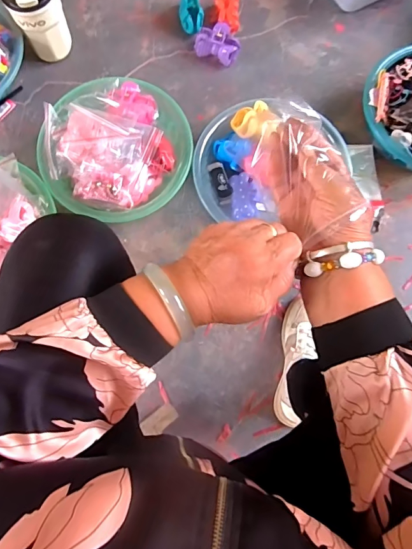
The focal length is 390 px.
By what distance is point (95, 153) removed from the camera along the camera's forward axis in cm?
58.4

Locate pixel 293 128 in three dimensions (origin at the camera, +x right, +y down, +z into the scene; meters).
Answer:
(0.081, -0.135, 0.358)

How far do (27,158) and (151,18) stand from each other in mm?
361

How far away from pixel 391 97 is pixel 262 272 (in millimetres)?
492

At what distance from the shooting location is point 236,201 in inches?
24.62

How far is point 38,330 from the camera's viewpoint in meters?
0.287

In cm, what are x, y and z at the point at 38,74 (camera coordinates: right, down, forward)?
(-31.0, -37.0, 67.4)

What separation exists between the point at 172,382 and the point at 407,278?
53.7 centimetres

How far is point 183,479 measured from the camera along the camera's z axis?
261mm

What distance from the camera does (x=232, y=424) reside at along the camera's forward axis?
78.6 centimetres

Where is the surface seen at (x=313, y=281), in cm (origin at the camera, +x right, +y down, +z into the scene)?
(9.1, 0.4, 34.4)

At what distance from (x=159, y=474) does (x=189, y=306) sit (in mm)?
120

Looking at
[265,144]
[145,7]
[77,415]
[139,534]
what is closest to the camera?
[139,534]

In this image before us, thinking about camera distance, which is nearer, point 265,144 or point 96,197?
point 265,144

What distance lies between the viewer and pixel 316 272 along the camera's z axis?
336mm

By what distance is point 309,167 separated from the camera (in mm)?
343

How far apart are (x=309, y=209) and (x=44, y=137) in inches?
17.52

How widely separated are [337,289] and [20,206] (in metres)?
0.442

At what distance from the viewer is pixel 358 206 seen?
1.063 ft

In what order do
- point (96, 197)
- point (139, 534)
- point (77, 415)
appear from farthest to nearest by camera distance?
point (96, 197)
point (77, 415)
point (139, 534)

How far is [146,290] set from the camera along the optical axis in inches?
12.50

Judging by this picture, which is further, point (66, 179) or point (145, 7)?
point (145, 7)

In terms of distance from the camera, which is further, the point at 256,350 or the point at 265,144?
the point at 256,350
